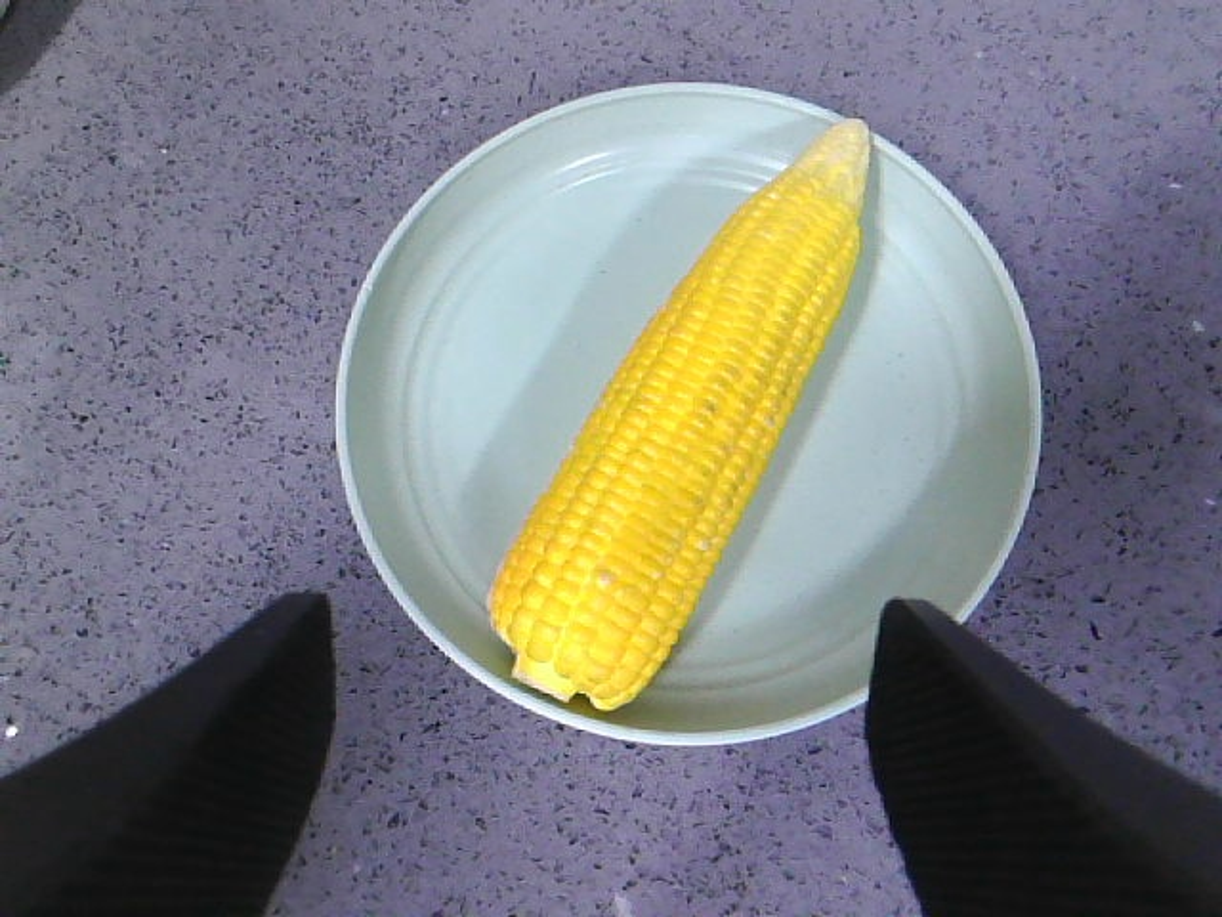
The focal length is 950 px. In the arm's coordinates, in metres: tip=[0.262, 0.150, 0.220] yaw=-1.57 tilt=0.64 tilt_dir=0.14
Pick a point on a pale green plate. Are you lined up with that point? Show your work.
Pale green plate: at (380, 381)
Spot straight below the gripper: (645, 672)
Gap right in the picture ≈ -0.079 m
Gap up in the picture ≈ 0.081 m
Picture right, in the arm's axes = (cos(yaw), sin(yaw)) = (cos(-1.57), sin(-1.57)) = (0.001, -1.000)
Picture up, in the arm's axes = (-sin(yaw), cos(yaw)) = (1.000, 0.001)
Move = gap right × picture right + gap up × picture up = -0.079 × (0.001, -1.000) + 0.081 × (1.000, 0.001) = (0.081, 0.079) m
Goal = tip + move = (0.262, 0.150) + (0.081, 0.079) = (0.343, 0.229) m
Distance to move = √(0.081² + 0.079²) = 0.113 m
Lined up (within 0.02 m)? 0.113 ≥ 0.02, so no
